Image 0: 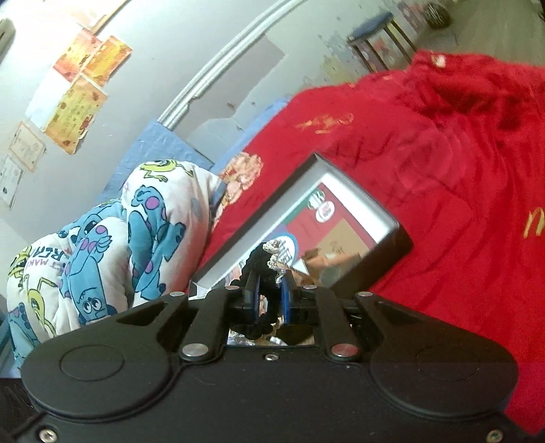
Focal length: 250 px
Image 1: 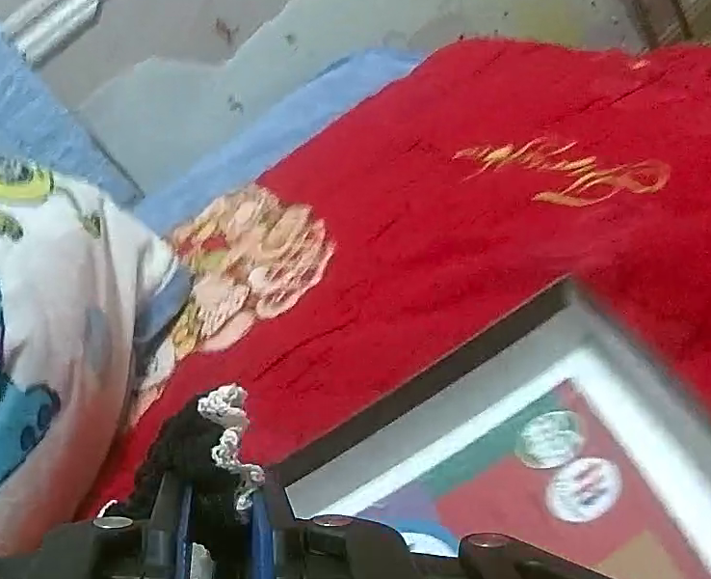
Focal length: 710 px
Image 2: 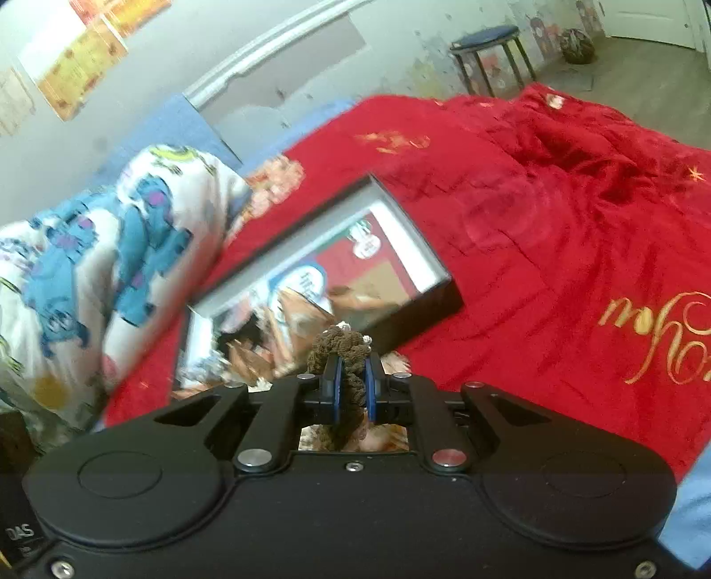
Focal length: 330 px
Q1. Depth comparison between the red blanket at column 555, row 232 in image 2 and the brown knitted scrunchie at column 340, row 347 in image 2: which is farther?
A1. the red blanket

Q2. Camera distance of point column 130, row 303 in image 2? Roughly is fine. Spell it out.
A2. forty-nine centimetres

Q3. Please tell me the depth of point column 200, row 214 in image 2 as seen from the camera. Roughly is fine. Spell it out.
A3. fifty-five centimetres

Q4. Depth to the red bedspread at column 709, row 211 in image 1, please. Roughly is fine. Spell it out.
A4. thirty-four centimetres

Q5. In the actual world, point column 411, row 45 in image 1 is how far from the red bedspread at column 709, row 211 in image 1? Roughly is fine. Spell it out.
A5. one hundred four centimetres

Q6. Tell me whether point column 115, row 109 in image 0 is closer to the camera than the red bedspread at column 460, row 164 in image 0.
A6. no

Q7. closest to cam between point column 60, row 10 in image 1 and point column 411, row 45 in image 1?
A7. point column 60, row 10 in image 1

